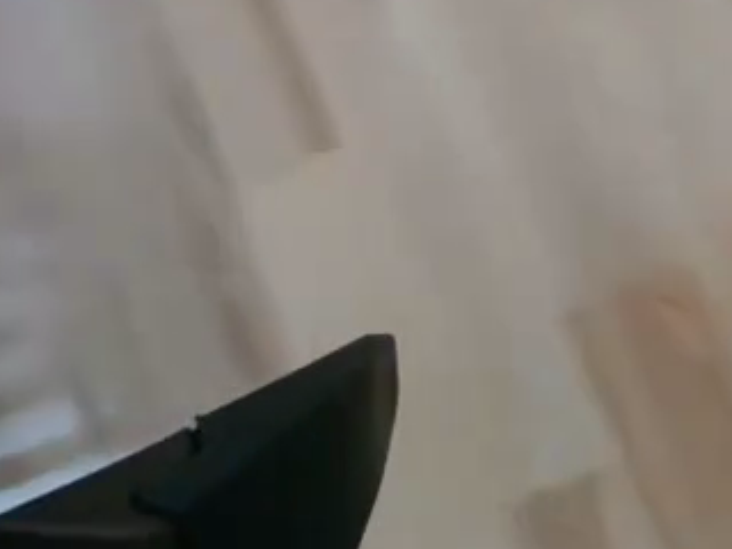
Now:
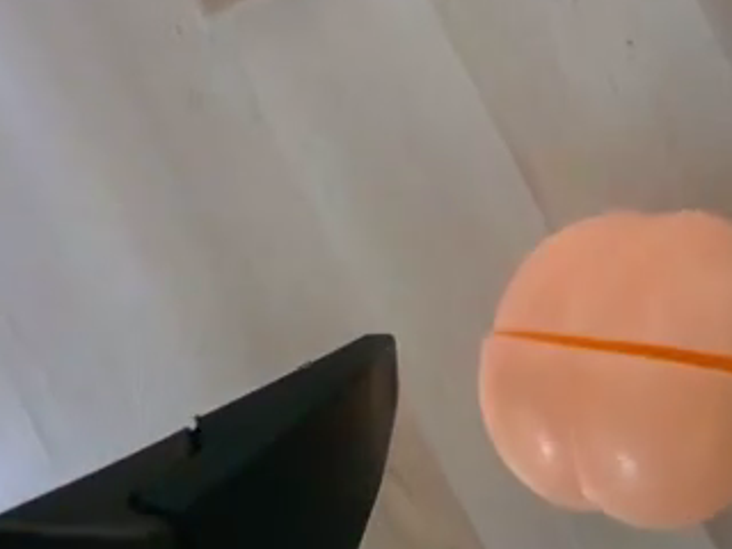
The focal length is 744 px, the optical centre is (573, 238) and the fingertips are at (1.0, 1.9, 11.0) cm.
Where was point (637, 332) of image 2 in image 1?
out of view
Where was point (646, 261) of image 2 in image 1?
out of view
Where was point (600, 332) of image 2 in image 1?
out of view
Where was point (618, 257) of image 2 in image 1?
out of view
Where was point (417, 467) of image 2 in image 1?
[690, 296]
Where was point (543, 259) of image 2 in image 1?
out of view
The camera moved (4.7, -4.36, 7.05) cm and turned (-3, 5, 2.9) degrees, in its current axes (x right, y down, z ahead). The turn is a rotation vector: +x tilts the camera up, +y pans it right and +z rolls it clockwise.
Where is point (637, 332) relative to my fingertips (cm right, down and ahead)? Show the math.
Same point in image 1: out of view, so can't triangulate
Estimated depth ≈ 10.5 cm
Right of the camera = (x - centre x) · depth / focal length = (637 - 573) · 10.5 / 744 = 0.9 cm
Down from the camera = (y - centre y) · depth / focal length = (332 - 238) · 10.5 / 744 = 1.3 cm
Offset = (right, down, depth) - fingertips = (0.9, 1.3, 10.5) - (1.0, 1.9, 11.0) = (-0.1, -0.6, -0.5) cm
Would the fingertips close on that exact spot? yes
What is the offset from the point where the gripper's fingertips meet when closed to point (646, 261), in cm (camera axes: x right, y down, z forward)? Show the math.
Same point in image 1: out of view, so can't triangulate
Estimated depth ≈ 11.0 cm
Right of the camera = (x - centre x) · depth / focal length = (646 - 573) · 11.0 / 744 = 1.1 cm
Down from the camera = (y - centre y) · depth / focal length = (261 - 238) · 11.0 / 744 = 0.3 cm
Offset = (right, down, depth) - fingertips = (1.1, 0.3, 11.0) - (1.0, 1.9, 11.0) = (0.1, -1.6, 0.0) cm
Would the fingertips close on that exact spot? maybe
